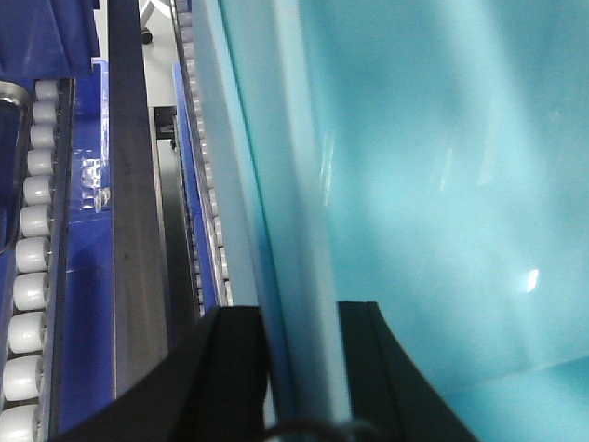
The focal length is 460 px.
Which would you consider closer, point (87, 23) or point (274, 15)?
point (274, 15)

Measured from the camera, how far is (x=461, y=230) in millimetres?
226

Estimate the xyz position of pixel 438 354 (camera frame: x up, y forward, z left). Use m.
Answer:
(-0.064, 0.225, -0.069)

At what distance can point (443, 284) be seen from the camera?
8.89 inches

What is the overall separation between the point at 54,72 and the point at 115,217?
23.3cm

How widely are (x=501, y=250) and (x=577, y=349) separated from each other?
0.061 metres

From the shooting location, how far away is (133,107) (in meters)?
0.450

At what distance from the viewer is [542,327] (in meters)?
0.229

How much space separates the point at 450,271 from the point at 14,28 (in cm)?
46.0

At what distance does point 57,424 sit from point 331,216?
0.256 m

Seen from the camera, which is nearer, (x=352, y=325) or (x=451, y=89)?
(x=352, y=325)

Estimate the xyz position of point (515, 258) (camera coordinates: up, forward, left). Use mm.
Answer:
(-18, 227, -107)

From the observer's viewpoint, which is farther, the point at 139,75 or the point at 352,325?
the point at 139,75

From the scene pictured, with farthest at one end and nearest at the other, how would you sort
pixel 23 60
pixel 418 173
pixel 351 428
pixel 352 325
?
pixel 23 60
pixel 418 173
pixel 352 325
pixel 351 428

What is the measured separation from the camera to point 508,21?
0.224 meters

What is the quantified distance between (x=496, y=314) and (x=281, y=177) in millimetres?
175

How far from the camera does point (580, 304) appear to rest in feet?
0.759

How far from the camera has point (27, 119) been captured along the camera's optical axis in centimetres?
47.5

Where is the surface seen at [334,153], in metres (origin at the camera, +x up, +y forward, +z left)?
(0.033, 0.221, -0.019)

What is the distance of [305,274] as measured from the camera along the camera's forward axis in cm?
8.4

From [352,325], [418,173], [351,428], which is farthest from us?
[418,173]

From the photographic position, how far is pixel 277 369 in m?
0.095

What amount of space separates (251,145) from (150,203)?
302 mm
